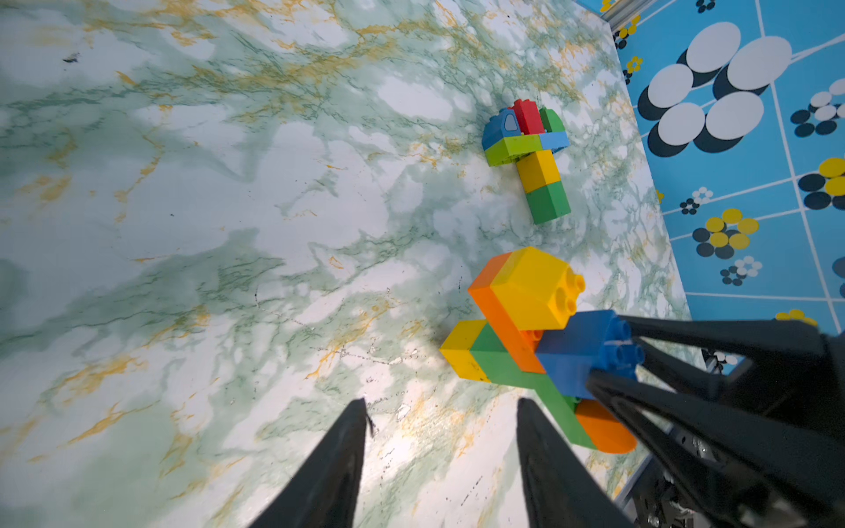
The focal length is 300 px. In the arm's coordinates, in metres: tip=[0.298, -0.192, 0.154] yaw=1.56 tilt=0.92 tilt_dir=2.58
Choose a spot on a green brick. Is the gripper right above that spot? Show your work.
Green brick: pixel (547, 200)
Going straight down, the gripper lands at: (322, 374)
Error right in the picture ~ 0.228 m
Error up in the picture ~ 0.165 m
Picture right, in the arm's axes = (cos(yaw), sin(yaw)) = (cos(1.56), sin(1.56)) = (0.011, 1.000)
Picture up, in the arm's axes = (-sin(yaw), cos(yaw)) = (-1.000, 0.011)
Move = error right * picture right + error up * picture up = 0.228 * (0.011, 1.000) + 0.165 * (-1.000, 0.011) = (-0.162, 0.230) m
Target = tip + move = (0.298, -0.192) + (-0.162, 0.230) = (0.136, 0.038) m
Length of the move = sqrt((-0.162)**2 + 0.230**2) = 0.281 m
Lined up (within 0.02 m)? 0.281 >= 0.02, so no
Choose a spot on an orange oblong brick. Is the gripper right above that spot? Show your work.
Orange oblong brick: pixel (520, 343)
Going straight down, the gripper lands at: (322, 374)
Error right in the picture ~ 0.085 m
Error up in the picture ~ 0.019 m
Picture right, in the arm's axes = (cos(yaw), sin(yaw)) = (cos(1.56), sin(1.56)) = (0.011, 1.000)
Picture up, in the arm's axes = (-sin(yaw), cos(yaw)) = (-1.000, 0.011)
Move = error right * picture right + error up * picture up = 0.085 * (0.011, 1.000) + 0.019 * (-1.000, 0.011) = (-0.018, 0.085) m
Target = tip + move = (0.298, -0.192) + (-0.018, 0.085) = (0.280, -0.107) m
Length of the move = sqrt((-0.018)**2 + 0.085**2) = 0.087 m
Lined up (within 0.02 m)? 0.087 >= 0.02, so no
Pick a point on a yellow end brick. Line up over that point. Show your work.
Yellow end brick: pixel (538, 167)
Going straight down, the gripper lands at: (322, 374)
Error right in the picture ~ 0.214 m
Error up in the picture ~ 0.200 m
Picture right, in the arm's axes = (cos(yaw), sin(yaw)) = (cos(1.56), sin(1.56)) = (0.011, 1.000)
Picture up, in the arm's axes = (-sin(yaw), cos(yaw)) = (-1.000, 0.011)
Move = error right * picture right + error up * picture up = 0.214 * (0.011, 1.000) + 0.200 * (-1.000, 0.011) = (-0.198, 0.216) m
Target = tip + move = (0.298, -0.192) + (-0.198, 0.216) = (0.100, 0.024) m
Length of the move = sqrt((-0.198)**2 + 0.216**2) = 0.293 m
Lined up already (within 0.02 m)? 0.293 >= 0.02, so no
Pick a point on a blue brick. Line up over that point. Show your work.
Blue brick: pixel (594, 343)
Going straight down, the gripper lands at: (322, 374)
Error right in the picture ~ 0.096 m
Error up in the picture ~ 0.019 m
Picture right, in the arm's axes = (cos(yaw), sin(yaw)) = (cos(1.56), sin(1.56)) = (0.011, 1.000)
Picture up, in the arm's axes = (-sin(yaw), cos(yaw)) = (-1.000, 0.011)
Move = error right * picture right + error up * picture up = 0.096 * (0.011, 1.000) + 0.019 * (-1.000, 0.011) = (-0.018, 0.096) m
Target = tip + move = (0.298, -0.192) + (-0.018, 0.096) = (0.280, -0.096) m
Length of the move = sqrt((-0.018)**2 + 0.096**2) = 0.098 m
Lined up already (within 0.02 m)? 0.098 >= 0.02, so no
